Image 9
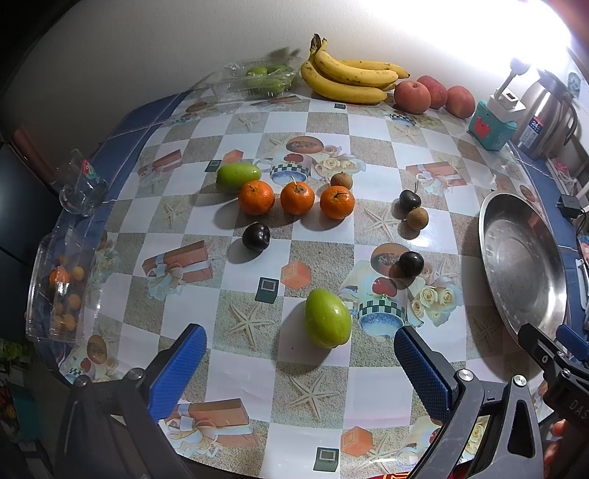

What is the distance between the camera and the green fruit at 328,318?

17.3 cm

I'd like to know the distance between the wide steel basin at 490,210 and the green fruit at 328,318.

26.9 cm

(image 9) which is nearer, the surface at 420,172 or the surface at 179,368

The surface at 179,368

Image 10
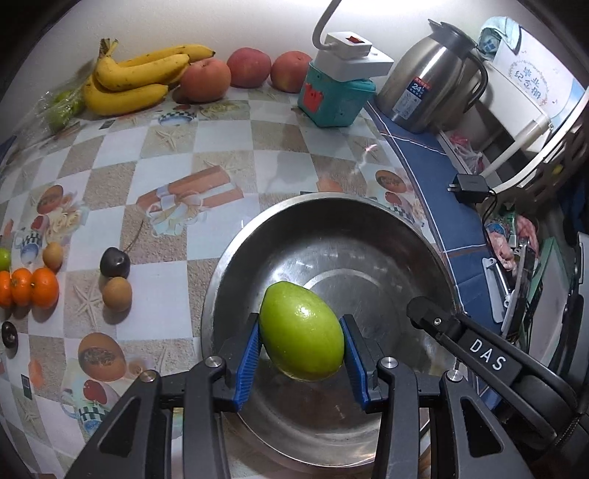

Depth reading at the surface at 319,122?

27.3 cm

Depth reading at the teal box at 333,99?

23.5 cm

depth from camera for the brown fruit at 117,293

12.2 cm

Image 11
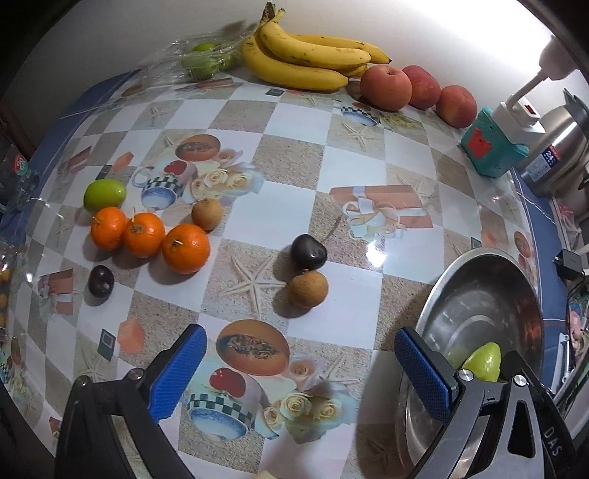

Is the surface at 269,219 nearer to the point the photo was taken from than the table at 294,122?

Yes

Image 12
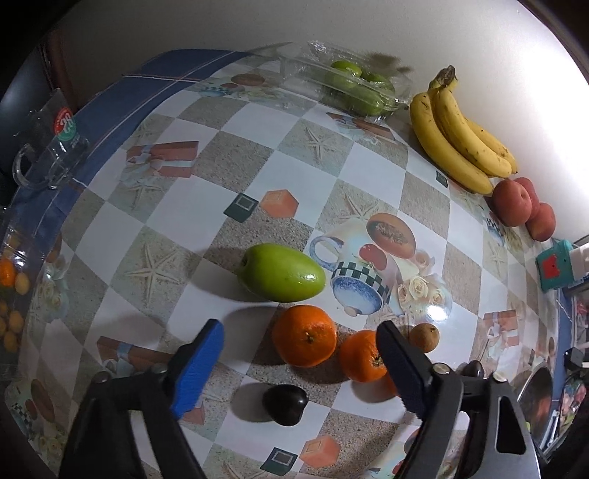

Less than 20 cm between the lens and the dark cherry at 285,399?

Yes

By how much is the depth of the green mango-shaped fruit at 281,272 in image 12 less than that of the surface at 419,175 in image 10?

17.9 cm

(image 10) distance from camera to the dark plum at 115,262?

13.2 cm

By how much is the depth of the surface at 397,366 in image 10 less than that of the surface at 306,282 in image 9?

15.1 cm

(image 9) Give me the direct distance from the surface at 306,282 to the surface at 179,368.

15.7 cm

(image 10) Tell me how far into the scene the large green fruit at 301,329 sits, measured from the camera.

9.2 cm

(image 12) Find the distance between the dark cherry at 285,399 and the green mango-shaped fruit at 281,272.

7.9 cm

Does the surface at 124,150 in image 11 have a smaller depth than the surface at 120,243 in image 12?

No

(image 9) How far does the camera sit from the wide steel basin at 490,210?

22.1 cm

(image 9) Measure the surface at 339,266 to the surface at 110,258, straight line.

31.9 cm

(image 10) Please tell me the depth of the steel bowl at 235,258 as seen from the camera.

14.8 cm

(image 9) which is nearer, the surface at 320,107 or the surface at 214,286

The surface at 214,286

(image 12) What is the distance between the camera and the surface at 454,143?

21.7 cm

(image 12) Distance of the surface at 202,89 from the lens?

22.6 cm

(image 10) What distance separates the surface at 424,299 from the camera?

15.5 cm

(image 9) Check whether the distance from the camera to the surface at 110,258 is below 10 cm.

No

